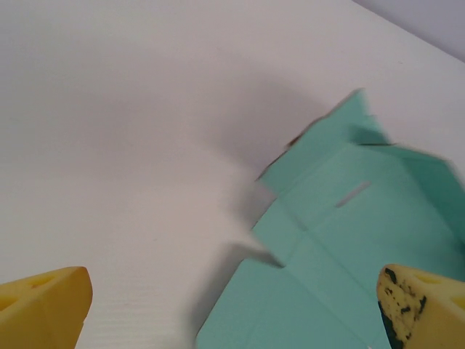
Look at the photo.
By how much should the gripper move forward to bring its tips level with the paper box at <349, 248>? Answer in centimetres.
16.0 centimetres
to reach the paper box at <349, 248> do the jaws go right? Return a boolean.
true
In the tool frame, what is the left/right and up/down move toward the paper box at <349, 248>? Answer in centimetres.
right by 11.8 centimetres / down by 12.3 centimetres
